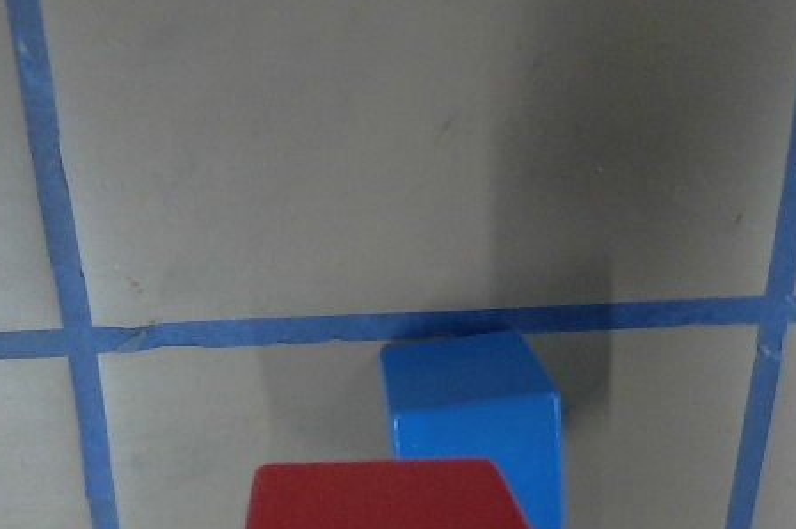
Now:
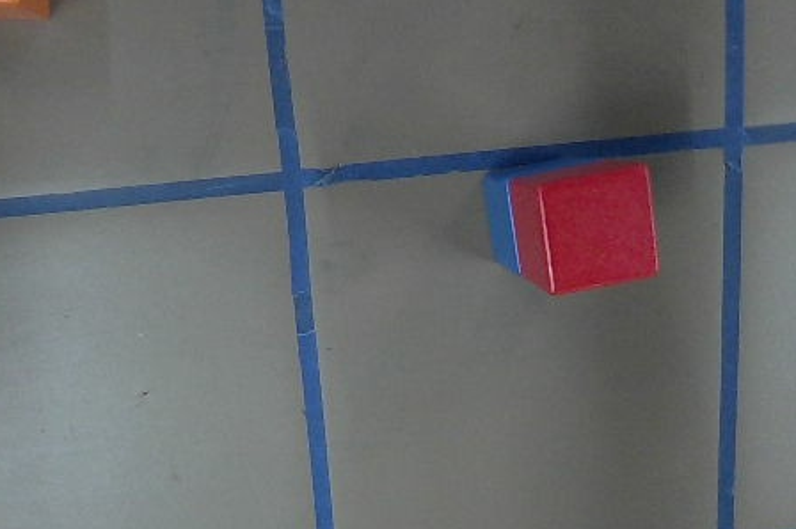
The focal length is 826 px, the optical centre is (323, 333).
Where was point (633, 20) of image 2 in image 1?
[638, 126]
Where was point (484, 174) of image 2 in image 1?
[380, 347]
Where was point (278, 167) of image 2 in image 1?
[56, 323]
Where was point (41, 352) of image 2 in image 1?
out of view
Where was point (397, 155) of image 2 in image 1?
[245, 313]
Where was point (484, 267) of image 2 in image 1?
hidden
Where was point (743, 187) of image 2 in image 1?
[779, 381]
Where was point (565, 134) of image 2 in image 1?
[513, 294]
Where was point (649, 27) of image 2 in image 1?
[663, 138]
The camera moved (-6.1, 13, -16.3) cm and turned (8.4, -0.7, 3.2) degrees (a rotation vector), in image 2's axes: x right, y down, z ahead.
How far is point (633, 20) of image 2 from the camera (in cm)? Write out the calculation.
Same point in image 1: (638, 126)
Lens distortion: small
Corrected for the turn = (638, 126) rotated by (-8.4, 0.7, -3.2) degrees = (633, 233)
Disparity in y = 233 − 20 = 213 px
Pixels from centre = 233 − 333 = -100 px
Depth = (focal length × move down − pixels from centre × move ahead) ÷ disparity = (826 × 13 − (-100) × (-16.3)) ÷ 213 = (10738 − 1630) ÷ 213 = 9108 ÷ 213 = 42.8 cm
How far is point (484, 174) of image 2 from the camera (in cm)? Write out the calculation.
Same point in image 1: (380, 347)
Lens distortion: small
Corrected for the turn = (380, 347) rotated by (-8.4, 0.7, -3.2) degrees = (395, 466)
Disparity in y = 466 − 174 = 292 px
Pixels from centre = 466 − 333 = 133 px
Depth = (focal length × move down − pixels from centre × move ahead) ÷ disparity = (826 × 13 − 133 × (-16.3)) ÷ 292 = (10738 − (-2167.9)) ÷ 292 = 12905.9 ÷ 292 = 44.2 cm
